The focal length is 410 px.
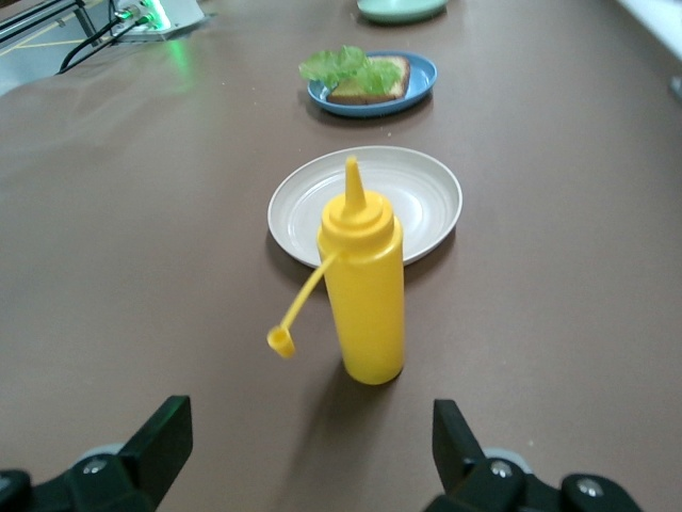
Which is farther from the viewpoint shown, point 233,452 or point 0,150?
point 0,150

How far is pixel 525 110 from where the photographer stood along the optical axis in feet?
1.782

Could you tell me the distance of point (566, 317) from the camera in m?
0.319

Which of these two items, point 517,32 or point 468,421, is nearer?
point 468,421

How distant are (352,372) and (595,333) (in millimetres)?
185

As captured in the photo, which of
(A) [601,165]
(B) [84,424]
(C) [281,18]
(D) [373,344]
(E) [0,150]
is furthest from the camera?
(C) [281,18]

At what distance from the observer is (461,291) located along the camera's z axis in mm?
350

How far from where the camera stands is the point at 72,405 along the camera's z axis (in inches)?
12.76

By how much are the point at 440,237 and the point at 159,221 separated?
0.324 metres

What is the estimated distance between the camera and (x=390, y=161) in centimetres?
47.5

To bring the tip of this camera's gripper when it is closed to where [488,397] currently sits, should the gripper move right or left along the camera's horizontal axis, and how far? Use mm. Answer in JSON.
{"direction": "right", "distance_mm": 111}

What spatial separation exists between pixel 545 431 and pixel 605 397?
5.0cm

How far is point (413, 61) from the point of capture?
2.149 ft

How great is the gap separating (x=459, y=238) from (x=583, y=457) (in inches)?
8.06

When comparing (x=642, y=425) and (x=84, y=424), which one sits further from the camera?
(x=84, y=424)

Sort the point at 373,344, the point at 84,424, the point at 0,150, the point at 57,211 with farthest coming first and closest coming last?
the point at 0,150
the point at 57,211
the point at 84,424
the point at 373,344

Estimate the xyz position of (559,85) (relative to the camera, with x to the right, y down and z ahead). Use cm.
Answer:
(30.7, -24.3, 57.9)

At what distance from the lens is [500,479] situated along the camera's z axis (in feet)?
0.326

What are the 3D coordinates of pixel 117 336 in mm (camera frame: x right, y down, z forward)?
(-202, 71, 367)

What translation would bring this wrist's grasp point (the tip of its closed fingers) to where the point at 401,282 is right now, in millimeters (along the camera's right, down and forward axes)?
(44, -46, 71)

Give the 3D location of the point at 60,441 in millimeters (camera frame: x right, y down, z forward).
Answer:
(-211, 137, 304)

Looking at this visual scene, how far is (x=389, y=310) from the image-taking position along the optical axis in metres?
0.239

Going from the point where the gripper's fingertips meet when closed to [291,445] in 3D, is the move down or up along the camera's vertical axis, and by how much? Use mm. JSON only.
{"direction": "down", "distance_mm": 68}

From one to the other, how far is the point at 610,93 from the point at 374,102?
316 millimetres

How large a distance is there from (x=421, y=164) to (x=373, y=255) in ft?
0.920

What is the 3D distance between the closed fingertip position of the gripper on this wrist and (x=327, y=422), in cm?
13.5

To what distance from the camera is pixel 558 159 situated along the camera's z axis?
0.460 metres
